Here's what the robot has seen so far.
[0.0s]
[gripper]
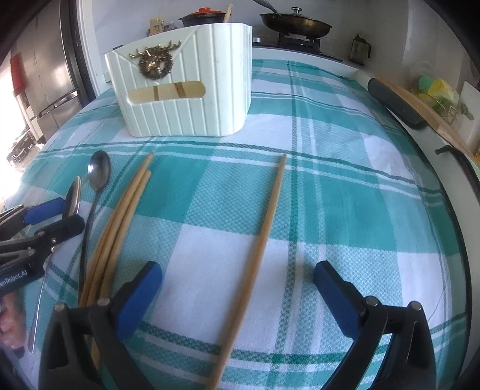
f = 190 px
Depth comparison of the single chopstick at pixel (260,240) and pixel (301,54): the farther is pixel (301,54).
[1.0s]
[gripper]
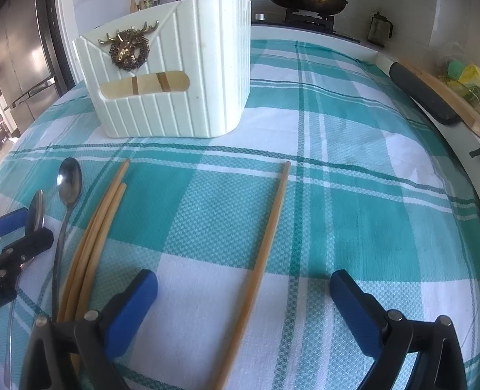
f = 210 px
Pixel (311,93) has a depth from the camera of 24.7 centimetres.
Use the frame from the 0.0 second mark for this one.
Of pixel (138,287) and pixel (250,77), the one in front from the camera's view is pixel (138,287).
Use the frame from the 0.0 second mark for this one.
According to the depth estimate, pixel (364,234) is 12.0 centimetres from the camera.
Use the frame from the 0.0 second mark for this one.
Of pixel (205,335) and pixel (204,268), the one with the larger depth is pixel (204,268).
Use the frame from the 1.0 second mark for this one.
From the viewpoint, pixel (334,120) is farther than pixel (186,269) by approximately 9.0 centimetres.
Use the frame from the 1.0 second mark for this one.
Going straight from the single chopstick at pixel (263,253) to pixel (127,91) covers 17.4 centimetres.
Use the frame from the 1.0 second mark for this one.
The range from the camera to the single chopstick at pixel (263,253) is 11.6 centimetres.
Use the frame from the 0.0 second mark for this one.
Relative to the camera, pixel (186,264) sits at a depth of 11.3 centimetres.
